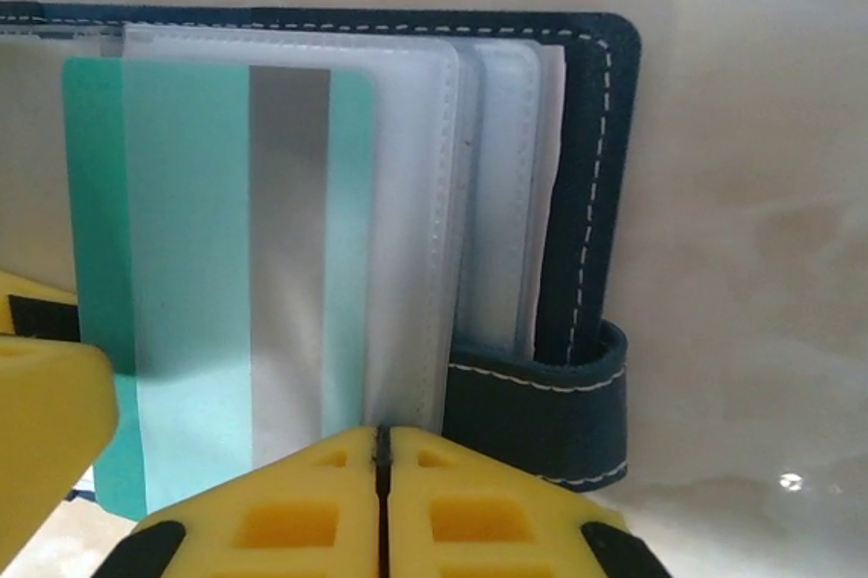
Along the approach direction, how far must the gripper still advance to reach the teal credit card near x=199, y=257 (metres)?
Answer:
About 0.015 metres
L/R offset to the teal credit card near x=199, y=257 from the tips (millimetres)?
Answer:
30 millimetres to the left
